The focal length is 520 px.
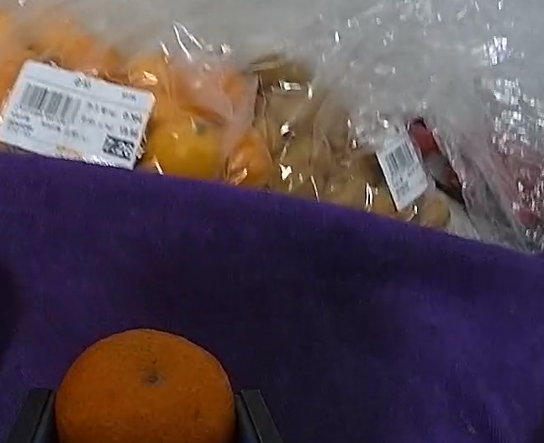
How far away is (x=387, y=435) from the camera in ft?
0.581

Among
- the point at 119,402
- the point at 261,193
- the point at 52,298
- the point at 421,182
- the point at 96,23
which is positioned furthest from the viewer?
the point at 421,182

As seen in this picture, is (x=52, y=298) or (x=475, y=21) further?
(x=475, y=21)

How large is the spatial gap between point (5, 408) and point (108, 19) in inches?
6.53

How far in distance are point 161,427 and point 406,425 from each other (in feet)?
0.401

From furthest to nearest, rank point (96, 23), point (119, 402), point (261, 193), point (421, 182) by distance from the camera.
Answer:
point (421, 182), point (96, 23), point (261, 193), point (119, 402)

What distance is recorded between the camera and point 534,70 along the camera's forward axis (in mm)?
284

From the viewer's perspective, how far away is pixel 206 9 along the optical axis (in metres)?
0.231

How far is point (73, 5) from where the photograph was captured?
7.89 inches

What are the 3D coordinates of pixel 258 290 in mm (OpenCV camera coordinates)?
(-5, 25, 190)

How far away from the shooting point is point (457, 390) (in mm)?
206

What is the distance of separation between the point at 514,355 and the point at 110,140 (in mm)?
220

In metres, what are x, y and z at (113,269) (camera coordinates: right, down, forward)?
(-0.051, 0.016, 0.163)

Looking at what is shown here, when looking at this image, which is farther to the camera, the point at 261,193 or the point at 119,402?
the point at 261,193

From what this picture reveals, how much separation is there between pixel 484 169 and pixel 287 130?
0.411 feet

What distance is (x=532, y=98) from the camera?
11.55 inches

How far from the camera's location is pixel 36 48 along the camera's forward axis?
0.193 meters

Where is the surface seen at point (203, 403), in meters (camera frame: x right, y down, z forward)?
(-0.013, 0.037, 0.101)

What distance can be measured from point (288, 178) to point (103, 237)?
9.9cm

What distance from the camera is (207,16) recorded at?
23.2 centimetres

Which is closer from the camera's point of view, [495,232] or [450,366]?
[450,366]

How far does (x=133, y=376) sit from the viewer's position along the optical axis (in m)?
0.100

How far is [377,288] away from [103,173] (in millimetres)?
123
